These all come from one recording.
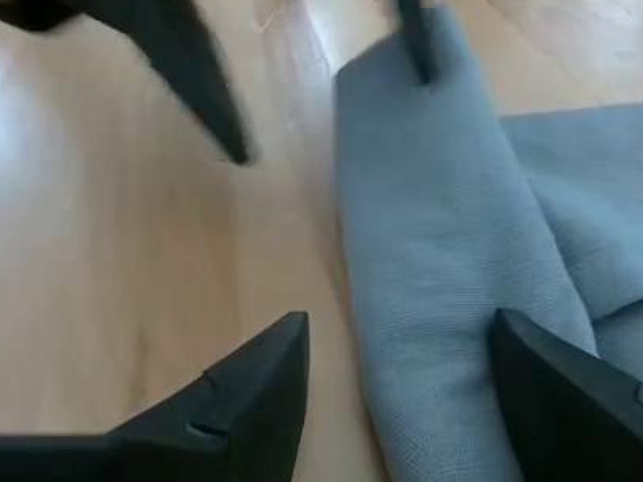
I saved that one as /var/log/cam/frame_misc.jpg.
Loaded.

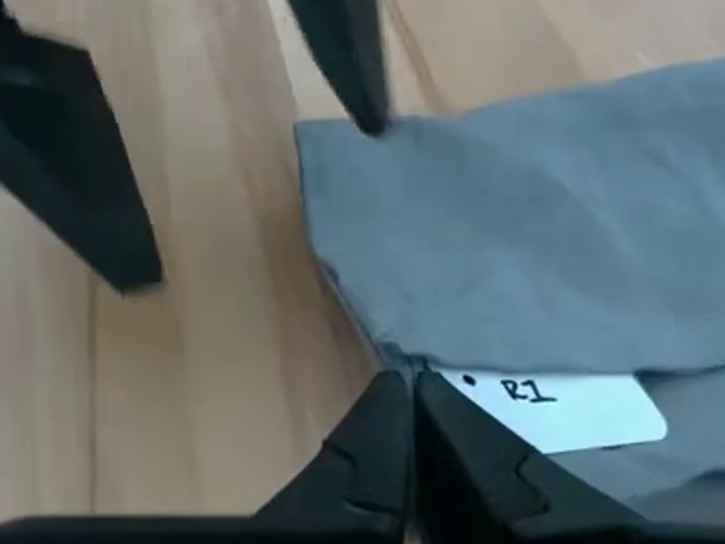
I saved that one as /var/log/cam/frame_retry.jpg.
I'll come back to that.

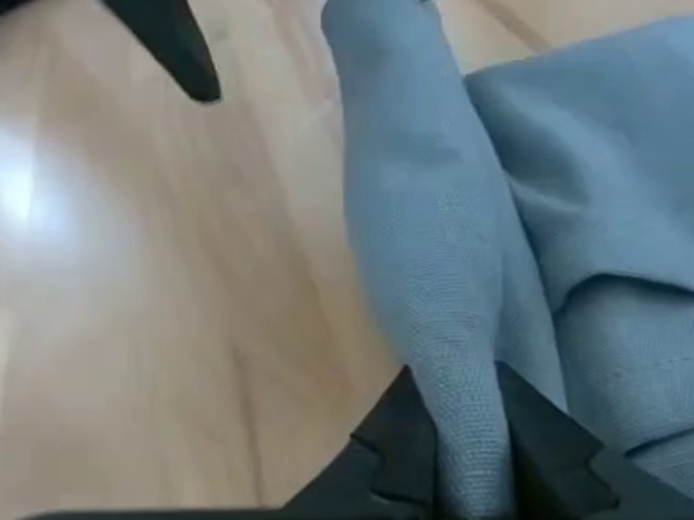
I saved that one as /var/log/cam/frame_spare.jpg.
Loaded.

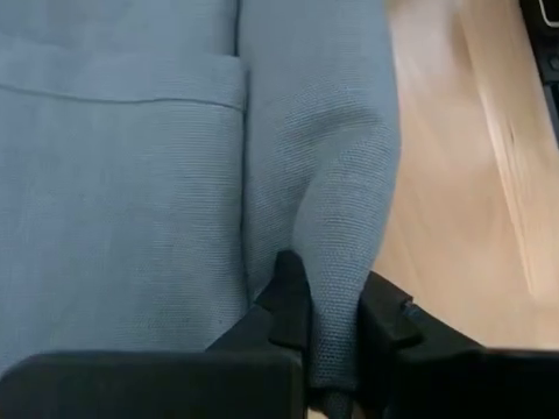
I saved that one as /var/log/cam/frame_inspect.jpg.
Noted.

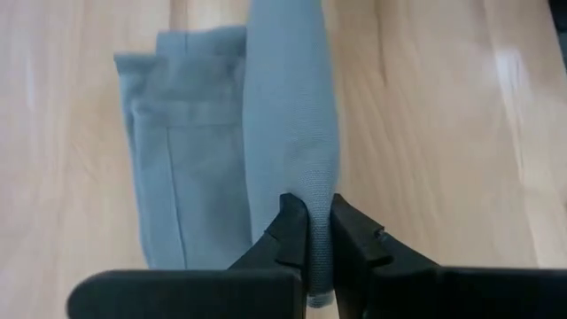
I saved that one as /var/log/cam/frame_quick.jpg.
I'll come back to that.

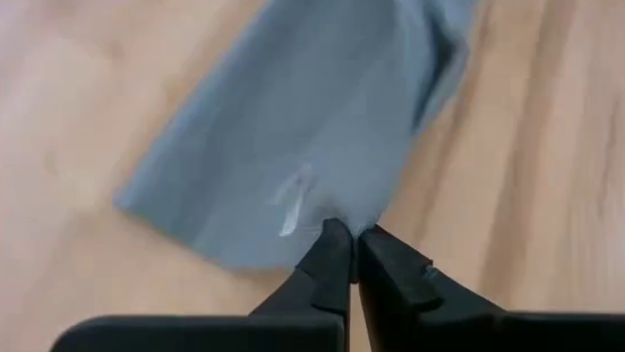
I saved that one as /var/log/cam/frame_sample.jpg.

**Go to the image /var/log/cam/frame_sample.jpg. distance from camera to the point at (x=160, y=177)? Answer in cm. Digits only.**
22.5

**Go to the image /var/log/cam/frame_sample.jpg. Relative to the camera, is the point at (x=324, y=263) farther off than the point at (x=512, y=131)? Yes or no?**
no

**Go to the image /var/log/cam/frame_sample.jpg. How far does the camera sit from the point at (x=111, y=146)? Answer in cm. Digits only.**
23.6

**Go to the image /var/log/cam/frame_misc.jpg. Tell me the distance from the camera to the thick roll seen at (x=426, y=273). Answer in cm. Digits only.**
10.9

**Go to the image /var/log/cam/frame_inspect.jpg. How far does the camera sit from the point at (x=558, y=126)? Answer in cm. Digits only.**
17.4

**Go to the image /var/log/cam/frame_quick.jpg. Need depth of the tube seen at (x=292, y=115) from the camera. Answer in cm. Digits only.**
10.7

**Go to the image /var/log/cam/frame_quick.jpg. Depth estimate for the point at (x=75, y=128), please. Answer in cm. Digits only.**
14.3

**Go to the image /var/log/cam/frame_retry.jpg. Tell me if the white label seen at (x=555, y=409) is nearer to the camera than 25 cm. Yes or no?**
yes

